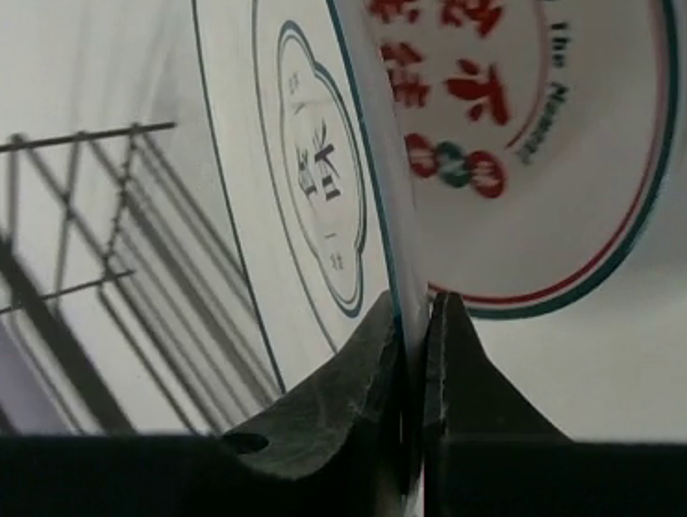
(1) Locate a red-lettered plate with one point.
Solution: column 563, row 54
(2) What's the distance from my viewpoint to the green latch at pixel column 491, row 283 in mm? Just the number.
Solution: Green latch not found.
(3) What's the depth of the spot at pixel column 580, row 230 in this frame in mm? Just the number.
Solution: 213
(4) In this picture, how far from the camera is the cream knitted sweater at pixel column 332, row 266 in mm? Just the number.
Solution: No cream knitted sweater in this image.
